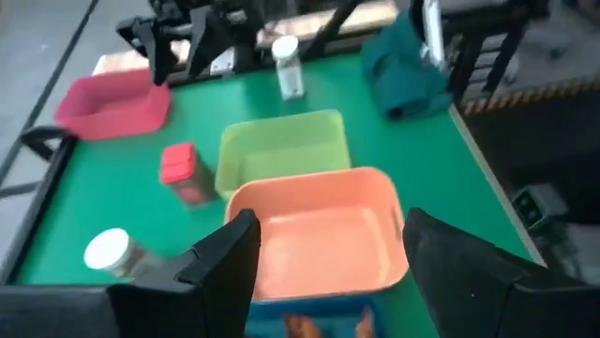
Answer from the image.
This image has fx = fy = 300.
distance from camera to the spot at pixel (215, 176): 21 in.
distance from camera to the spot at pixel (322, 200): 17 in.
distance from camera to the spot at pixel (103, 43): 108 in.
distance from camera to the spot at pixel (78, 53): 106 in.
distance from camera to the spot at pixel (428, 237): 3 in.
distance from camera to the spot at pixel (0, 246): 62 in.
